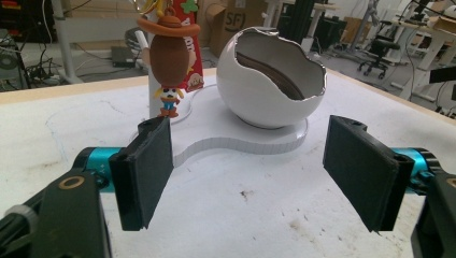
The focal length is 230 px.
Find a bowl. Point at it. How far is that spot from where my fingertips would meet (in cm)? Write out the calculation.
Where the fingertips would meet: at (248, 144), depth ~ 11.4 cm
Bowl: at (271, 87), depth ~ 23.4 cm
Ahead = object depth - fingertip depth = 23.4 - 11.4 = 12.0 cm
Right of the fingertips ~ 3.4 cm
Down from the fingertips ~ -4.9 cm
Total distance = sqrt(ahead**2 + right**2 + down**2) = sqrt(12.0**2 + 3.4**2 + (-4.9)**2) = 13.4 cm
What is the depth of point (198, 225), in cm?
18.1
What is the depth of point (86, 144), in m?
0.232
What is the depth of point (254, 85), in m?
0.239
